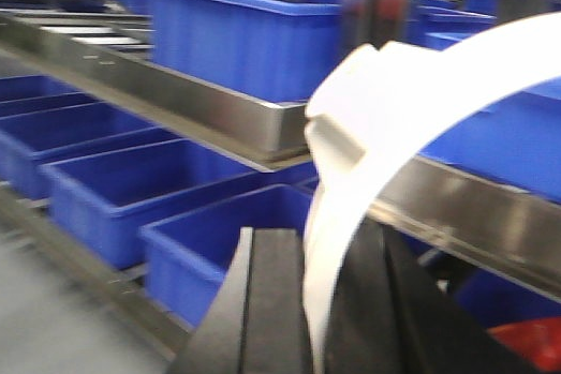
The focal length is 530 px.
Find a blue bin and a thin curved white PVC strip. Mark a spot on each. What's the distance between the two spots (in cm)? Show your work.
Blue bin: pixel (201, 238), depth ≈ 130.9 cm
Thin curved white PVC strip: pixel (388, 101), depth ≈ 9.4 cm
Offset across the image ≈ 41.5 cm
Depth offset = 130.9 − 9.4 = 121.5 cm
Straight-line distance = √(offset across the image² + depth offset²) = √(41.5² + 121.5²) = 128.4 cm
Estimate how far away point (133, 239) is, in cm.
132.4
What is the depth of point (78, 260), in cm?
140.3
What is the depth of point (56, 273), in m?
1.644
